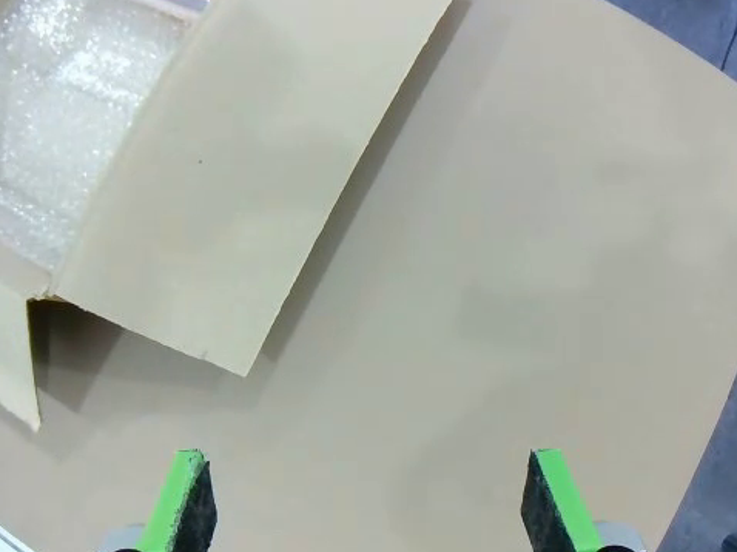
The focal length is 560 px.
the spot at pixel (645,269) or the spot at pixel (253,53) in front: The spot at pixel (253,53)
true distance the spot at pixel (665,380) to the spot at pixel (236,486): 12.3 inches
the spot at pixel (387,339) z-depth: 14.3 inches
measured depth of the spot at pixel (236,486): 14.0 inches
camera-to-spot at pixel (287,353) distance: 14.3 inches
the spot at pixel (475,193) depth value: 14.7 inches
